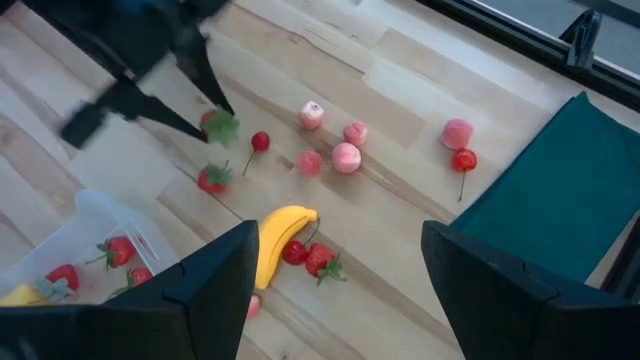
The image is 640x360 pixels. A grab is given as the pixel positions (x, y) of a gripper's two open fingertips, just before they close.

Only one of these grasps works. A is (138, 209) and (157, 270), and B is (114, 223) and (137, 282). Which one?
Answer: B

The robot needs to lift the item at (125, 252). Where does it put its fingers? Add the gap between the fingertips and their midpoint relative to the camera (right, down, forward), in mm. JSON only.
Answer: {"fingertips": [[120, 276], [131, 228]], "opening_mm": 53, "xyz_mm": [-218, 82, 364]}

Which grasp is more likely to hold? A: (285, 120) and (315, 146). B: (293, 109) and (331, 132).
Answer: B

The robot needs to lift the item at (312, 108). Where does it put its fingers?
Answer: [[292, 125], [333, 114]]

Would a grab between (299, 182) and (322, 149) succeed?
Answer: Yes

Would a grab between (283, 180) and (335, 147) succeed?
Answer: No

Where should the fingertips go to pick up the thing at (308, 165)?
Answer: [[302, 148], [317, 184]]

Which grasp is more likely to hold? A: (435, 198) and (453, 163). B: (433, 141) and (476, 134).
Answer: B

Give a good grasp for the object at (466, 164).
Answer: [[430, 155], [486, 131]]

